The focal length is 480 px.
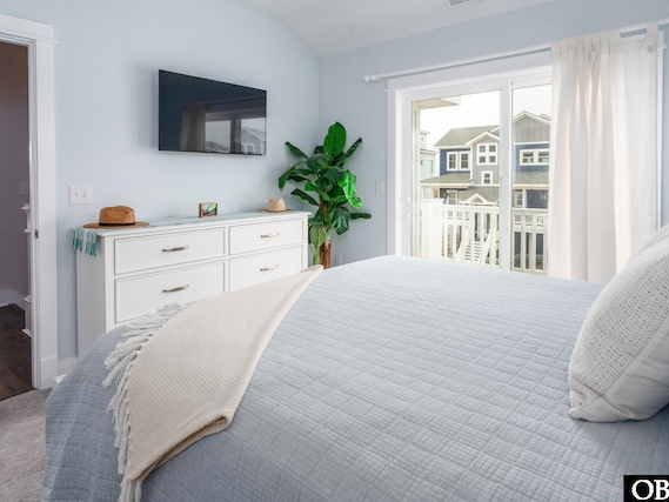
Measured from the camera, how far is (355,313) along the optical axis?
5.26 ft

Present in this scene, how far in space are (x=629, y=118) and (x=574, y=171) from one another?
42 cm

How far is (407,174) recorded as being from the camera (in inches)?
162

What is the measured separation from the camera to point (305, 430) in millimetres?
890

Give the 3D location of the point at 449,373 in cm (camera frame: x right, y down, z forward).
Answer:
(26, 28, 110)

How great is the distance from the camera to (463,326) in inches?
57.1

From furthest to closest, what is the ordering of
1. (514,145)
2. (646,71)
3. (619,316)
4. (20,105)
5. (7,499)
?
1. (20,105)
2. (514,145)
3. (646,71)
4. (7,499)
5. (619,316)

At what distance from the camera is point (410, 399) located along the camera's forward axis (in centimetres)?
98

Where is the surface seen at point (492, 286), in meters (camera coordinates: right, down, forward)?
(0.65, 0.15, 1.99)

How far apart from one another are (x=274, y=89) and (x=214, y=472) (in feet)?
12.0

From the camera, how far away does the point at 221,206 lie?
376 centimetres

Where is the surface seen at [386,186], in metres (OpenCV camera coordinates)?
(0.44, -0.55, 4.14)

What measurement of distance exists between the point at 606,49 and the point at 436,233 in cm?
175

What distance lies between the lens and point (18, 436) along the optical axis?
7.32 feet

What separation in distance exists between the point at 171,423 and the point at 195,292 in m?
2.22

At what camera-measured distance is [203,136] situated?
3479 mm

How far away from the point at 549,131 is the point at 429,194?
105 centimetres

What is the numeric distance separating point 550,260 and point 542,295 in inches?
57.8

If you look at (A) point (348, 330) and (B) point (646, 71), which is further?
(B) point (646, 71)

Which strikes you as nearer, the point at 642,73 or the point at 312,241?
the point at 642,73

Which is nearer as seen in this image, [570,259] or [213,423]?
[213,423]

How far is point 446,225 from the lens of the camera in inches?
157

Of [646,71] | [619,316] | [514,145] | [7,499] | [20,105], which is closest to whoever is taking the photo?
[619,316]
